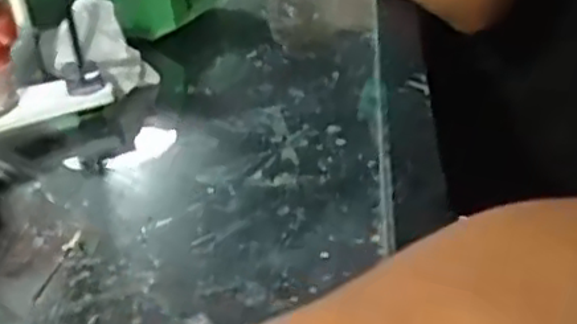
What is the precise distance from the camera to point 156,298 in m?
0.391

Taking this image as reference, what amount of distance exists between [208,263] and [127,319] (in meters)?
0.052

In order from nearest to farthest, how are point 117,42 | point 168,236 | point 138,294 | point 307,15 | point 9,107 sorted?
point 138,294
point 168,236
point 9,107
point 117,42
point 307,15

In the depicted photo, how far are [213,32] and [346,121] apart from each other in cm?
26.3

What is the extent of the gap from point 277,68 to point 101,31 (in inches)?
5.49

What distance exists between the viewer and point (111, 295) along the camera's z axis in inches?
15.59

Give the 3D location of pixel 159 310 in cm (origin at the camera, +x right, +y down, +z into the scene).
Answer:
(-6.1, 7.0, 38.3)

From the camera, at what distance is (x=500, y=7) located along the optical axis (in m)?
0.778

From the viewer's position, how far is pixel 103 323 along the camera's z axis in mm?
377

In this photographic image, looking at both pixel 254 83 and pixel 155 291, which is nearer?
pixel 155 291

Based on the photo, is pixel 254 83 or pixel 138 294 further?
pixel 254 83

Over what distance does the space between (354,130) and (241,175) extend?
85 millimetres

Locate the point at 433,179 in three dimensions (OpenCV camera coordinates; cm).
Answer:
(8.2, 1.0, 46.9)

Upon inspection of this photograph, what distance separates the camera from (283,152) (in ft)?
1.670

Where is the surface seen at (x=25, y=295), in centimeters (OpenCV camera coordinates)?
(-19.5, 9.9, 59.2)

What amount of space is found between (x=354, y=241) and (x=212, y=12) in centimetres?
39.3

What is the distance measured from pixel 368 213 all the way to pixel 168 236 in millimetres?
108

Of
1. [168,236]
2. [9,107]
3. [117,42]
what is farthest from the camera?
[117,42]

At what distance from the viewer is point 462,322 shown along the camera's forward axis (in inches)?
10.20

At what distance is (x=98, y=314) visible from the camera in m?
0.384

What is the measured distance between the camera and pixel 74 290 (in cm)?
40.5

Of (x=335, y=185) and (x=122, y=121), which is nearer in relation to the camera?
(x=335, y=185)

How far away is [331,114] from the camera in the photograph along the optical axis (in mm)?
552
